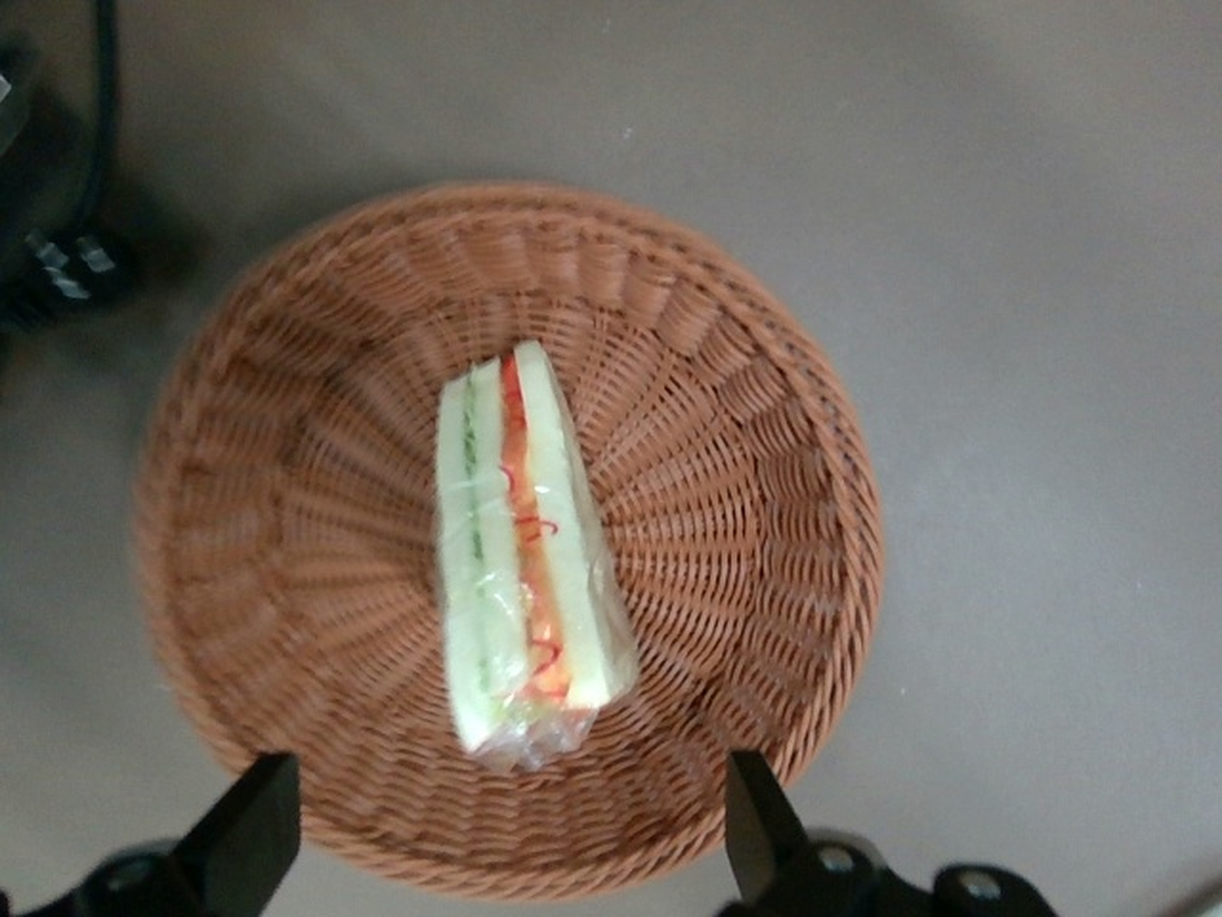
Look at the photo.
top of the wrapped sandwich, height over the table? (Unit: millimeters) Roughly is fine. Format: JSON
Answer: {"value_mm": 78}
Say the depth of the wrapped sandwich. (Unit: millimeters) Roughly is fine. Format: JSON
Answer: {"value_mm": 267}
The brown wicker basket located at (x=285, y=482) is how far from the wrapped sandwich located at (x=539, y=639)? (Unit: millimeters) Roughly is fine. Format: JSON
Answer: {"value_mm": 128}
